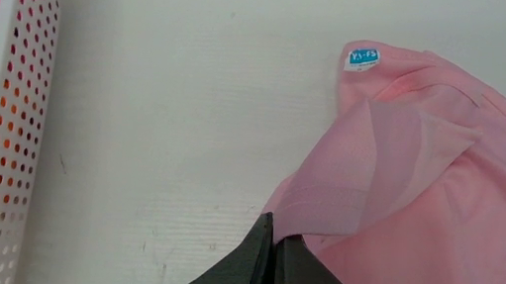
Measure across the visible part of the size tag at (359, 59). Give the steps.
Physical size ≈ 2.6 cm
Edge pixels: (346, 59), (379, 59)
Size in the image = 379 − 346 = 33 px
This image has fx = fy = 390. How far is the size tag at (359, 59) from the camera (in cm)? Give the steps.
Depth = focal length × physical size / size in the image = 390 × 2.6 / 33 = 30.7 cm
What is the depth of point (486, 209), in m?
0.285
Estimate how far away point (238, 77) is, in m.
0.311
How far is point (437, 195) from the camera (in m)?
0.280
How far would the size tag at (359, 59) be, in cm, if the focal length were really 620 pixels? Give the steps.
Depth = focal length × physical size / size in the image = 620 × 2.6 / 33 = 48.8 cm
